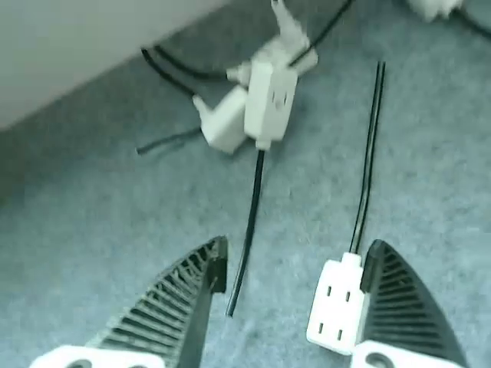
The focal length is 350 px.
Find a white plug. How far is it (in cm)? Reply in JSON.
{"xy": [333, 327], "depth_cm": 20.5}
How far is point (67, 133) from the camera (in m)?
0.482
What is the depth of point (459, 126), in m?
0.223
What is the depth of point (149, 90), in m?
0.407
